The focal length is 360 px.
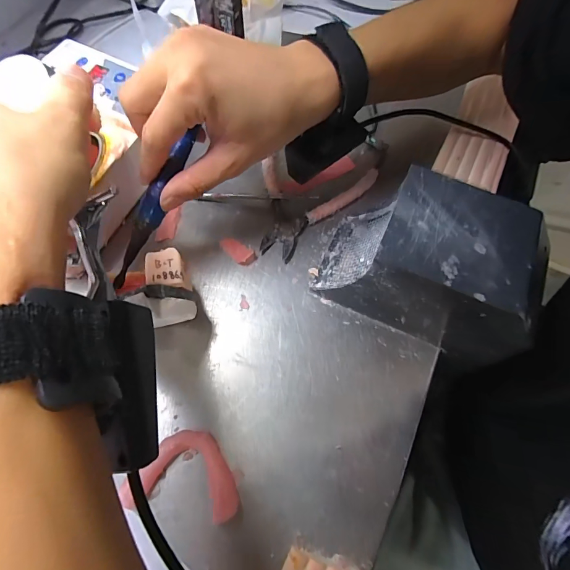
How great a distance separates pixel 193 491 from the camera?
236 millimetres

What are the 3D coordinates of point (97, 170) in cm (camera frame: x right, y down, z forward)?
(-14.9, -9.0, 28.3)

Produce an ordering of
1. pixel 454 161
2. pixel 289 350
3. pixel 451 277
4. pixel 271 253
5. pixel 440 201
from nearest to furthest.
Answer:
pixel 451 277, pixel 440 201, pixel 289 350, pixel 271 253, pixel 454 161

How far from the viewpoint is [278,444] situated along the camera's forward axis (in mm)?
246

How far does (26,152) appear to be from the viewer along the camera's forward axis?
5.00 inches

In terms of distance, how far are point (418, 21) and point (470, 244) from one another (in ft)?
0.563

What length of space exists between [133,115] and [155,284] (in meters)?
0.107

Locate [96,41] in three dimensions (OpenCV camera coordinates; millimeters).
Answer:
(-237, -307, 451)

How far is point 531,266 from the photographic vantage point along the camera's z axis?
0.216 m

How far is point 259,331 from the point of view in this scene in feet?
0.925

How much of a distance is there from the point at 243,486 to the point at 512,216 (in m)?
0.249

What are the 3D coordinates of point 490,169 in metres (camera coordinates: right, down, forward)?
(0.205, -0.115, 0.356)

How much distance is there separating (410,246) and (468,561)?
1.237 ft

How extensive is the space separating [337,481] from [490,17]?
0.362m

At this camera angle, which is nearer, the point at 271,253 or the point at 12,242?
the point at 12,242

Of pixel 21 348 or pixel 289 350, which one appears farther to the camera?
pixel 289 350

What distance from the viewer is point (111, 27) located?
17.82 inches

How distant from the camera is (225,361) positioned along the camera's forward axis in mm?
272

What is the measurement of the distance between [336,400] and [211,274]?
0.142 m

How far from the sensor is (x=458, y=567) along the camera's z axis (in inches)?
14.88

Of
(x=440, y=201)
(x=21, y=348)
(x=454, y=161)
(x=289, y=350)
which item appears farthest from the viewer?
(x=454, y=161)

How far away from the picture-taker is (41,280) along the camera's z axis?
4.18 inches

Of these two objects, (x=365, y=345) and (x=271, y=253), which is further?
(x=271, y=253)
